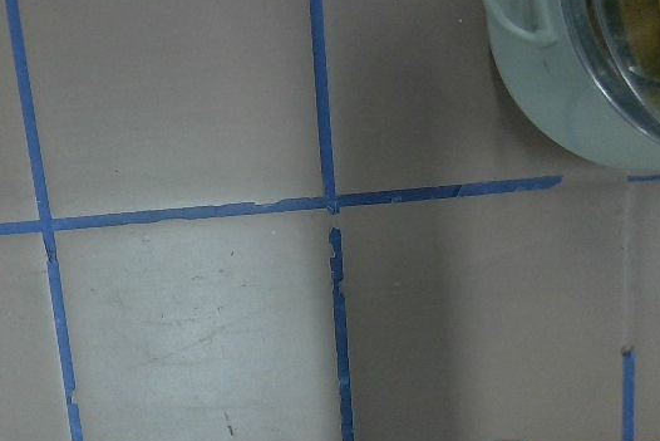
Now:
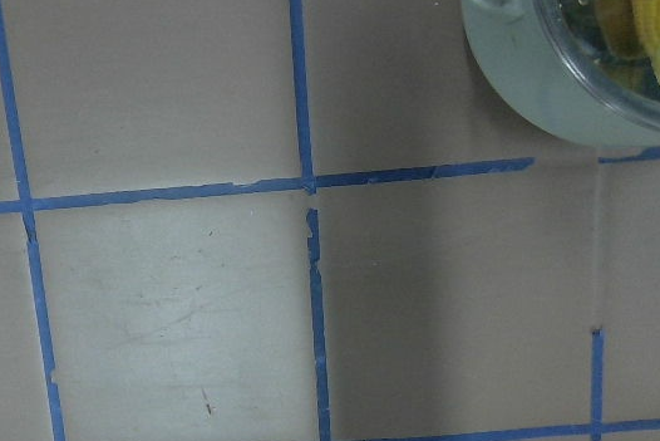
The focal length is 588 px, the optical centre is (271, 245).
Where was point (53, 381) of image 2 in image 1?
[73, 401]
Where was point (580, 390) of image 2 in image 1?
[610, 412]
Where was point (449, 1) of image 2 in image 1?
[475, 18]
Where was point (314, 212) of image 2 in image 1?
[336, 232]
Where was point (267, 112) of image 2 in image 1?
[290, 131]
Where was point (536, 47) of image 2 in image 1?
[568, 67]
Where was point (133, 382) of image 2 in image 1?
[154, 403]
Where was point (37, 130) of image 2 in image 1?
[57, 150]
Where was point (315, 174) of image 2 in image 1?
[338, 193]
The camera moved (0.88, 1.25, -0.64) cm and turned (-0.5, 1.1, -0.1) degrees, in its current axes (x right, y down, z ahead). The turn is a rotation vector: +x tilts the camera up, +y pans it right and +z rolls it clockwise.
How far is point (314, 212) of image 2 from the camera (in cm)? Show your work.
Same point in image 1: (336, 232)
Lens distortion: small
Corrected for the turn = (336, 232) rotated by (0.5, -1.1, 0.1) degrees = (325, 227)
Shift in y = 227 - 212 = 15 px
Pixels from centre = 227 - 245 = -18 px
Depth = (focal length * move down - pixels from centre * move ahead) / shift = (588 * 1.25 - (-18) * (-0.64)) / 15 = (735 - 11.52) / 15 = 723.48 / 15 = 48.2 cm
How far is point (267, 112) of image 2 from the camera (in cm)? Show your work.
Same point in image 1: (290, 131)
Lens distortion: small
Corrected for the turn = (290, 131) rotated by (0.5, -1.1, 0.1) degrees = (279, 126)
Shift in y = 126 - 112 = 14 px
Pixels from centre = 126 - 245 = -119 px
Depth = (focal length * move down - pixels from centre * move ahead) / shift = (588 * 1.25 - (-119) * (-0.64)) / 14 = (735 - 76.16) / 14 = 658.84 / 14 = 47.1 cm
